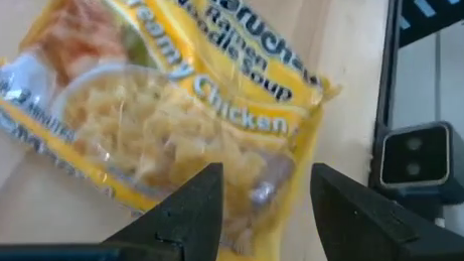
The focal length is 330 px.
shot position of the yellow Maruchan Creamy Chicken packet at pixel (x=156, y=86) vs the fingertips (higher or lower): Higher.
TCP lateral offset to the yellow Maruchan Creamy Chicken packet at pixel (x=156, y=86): 3.9 centimetres left.
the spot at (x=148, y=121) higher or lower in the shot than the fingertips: Higher.
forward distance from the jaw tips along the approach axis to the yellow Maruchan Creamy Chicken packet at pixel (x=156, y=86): 1.6 centimetres.
